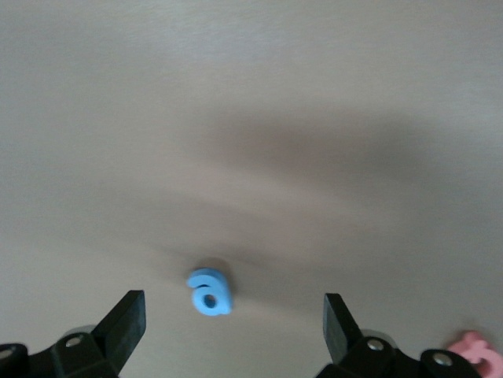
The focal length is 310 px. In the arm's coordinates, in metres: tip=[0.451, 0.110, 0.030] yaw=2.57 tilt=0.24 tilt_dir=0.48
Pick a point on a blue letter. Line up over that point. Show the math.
Blue letter: at (211, 292)
Spot straight below the gripper: (245, 268)
Gap right in the picture ≈ -0.023 m
Gap up in the picture ≈ -0.015 m
Picture right, in the arm's axes = (cos(yaw), sin(yaw)) = (cos(2.57), sin(2.57)) = (-0.841, 0.541)
Picture up, in the arm's axes = (-sin(yaw), cos(yaw)) = (-0.541, -0.841)
Move = gap right × picture right + gap up × picture up = -0.023 × (-0.841, 0.541) + (-0.015) × (-0.541, -0.841) = (0.027, 0.000) m
New position = tip + move = (0.451, 0.110) + (0.027, 0.000) = (0.478, 0.110) m
Length of the move = √(0.027² + 0.000²) = 0.027 m
Lined up before the move (within 0.02 m)? 0.027 ≥ 0.02, so no
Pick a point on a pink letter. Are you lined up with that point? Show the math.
Pink letter: at (475, 350)
Spot straight below the gripper: (245, 268)
Gap right in the picture ≈ 0.147 m
Gap up in the picture ≈ -0.048 m
Picture right, in the arm's axes = (cos(yaw), sin(yaw)) = (cos(2.57), sin(2.57)) = (-0.841, 0.541)
Picture up, in the arm's axes = (-sin(yaw), cos(yaw)) = (-0.541, -0.841)
Move = gap right × picture right + gap up × picture up = 0.147 × (-0.841, 0.541) + (-0.048) × (-0.541, -0.841) = (-0.098, 0.120) m
New position = tip + move = (0.451, 0.110) + (-0.098, 0.120) = (0.353, 0.230) m
Length of the move = √((-0.098)² + 0.120²) = 0.155 m
Lined up (within 0.02 m)? 0.155 ≥ 0.02, so no
